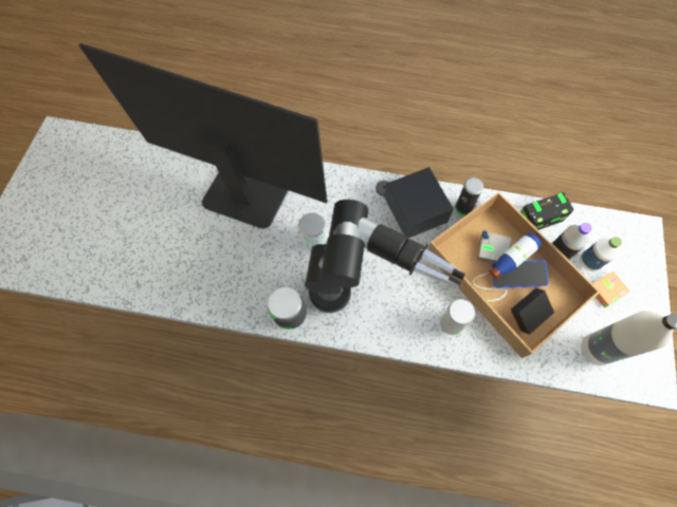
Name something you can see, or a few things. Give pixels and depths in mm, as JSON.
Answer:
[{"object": "monitor", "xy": [225, 135], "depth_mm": 1068}, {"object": "can", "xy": [457, 317], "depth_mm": 1057}, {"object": "jar", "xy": [287, 307], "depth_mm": 1102}, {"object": "bottle", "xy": [515, 255], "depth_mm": 1148}]

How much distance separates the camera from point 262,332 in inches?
46.78

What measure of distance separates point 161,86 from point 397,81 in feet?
5.073

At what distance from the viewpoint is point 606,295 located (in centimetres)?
115.7

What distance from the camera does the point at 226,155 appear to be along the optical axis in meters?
1.098

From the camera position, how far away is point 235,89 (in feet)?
7.487

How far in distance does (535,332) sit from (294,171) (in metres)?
0.755

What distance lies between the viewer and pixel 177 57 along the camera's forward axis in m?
2.374

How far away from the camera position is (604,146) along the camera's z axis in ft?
6.826

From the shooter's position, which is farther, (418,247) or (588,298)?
(588,298)

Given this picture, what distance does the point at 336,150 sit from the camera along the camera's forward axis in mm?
2121

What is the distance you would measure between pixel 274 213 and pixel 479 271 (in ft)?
2.002

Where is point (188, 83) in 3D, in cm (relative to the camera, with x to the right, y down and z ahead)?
(-30.4, -34.6, 93.7)

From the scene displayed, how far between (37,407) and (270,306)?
1.204 metres

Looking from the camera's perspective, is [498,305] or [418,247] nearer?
[418,247]

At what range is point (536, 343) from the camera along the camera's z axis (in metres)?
1.120

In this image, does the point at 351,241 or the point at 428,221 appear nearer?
the point at 351,241

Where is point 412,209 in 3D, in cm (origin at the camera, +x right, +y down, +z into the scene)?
(20.3, -12.1, 121.3)
